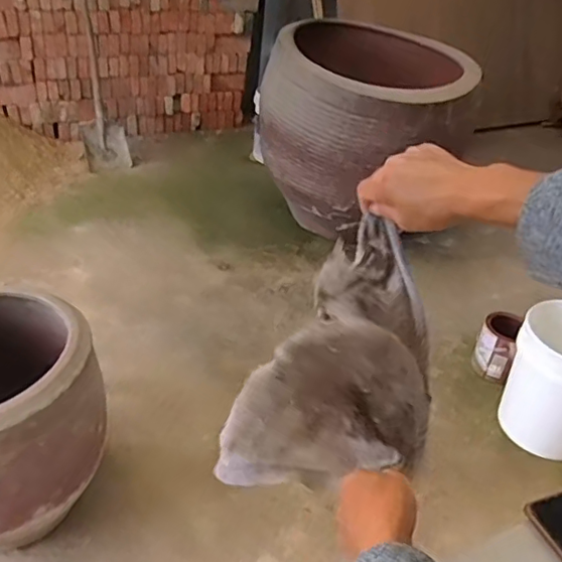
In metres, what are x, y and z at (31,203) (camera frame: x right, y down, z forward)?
(-1.158, -0.358, 2.719)

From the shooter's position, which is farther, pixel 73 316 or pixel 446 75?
pixel 446 75

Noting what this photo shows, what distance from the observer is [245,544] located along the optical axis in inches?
56.73

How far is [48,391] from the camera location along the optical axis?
107.4 cm

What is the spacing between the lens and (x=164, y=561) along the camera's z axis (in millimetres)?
1360

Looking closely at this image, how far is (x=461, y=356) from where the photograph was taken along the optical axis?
2068 millimetres

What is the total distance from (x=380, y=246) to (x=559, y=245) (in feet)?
0.712

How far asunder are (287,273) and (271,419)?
6.165ft

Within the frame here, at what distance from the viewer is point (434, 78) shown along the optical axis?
2.633 m

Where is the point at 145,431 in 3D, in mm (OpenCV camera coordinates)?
(-378, 421, 1635)

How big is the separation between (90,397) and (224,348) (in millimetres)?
891

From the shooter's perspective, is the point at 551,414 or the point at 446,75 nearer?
the point at 551,414

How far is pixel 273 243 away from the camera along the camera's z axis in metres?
2.616

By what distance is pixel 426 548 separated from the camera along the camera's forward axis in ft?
4.601

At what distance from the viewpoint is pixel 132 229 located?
250.9 centimetres

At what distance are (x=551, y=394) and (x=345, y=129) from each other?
3.672ft

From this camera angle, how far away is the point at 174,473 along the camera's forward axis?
62.16 inches

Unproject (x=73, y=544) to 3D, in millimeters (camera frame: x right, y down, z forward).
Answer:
(-483, 611, 1359)

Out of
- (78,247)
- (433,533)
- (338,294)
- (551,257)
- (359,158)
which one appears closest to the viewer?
(551,257)

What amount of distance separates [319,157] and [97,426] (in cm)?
133.4

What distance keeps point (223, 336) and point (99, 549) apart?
2.878 feet

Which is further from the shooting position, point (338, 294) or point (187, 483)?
point (187, 483)

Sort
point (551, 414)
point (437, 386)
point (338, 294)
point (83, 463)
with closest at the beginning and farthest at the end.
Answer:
point (338, 294) < point (83, 463) < point (551, 414) < point (437, 386)
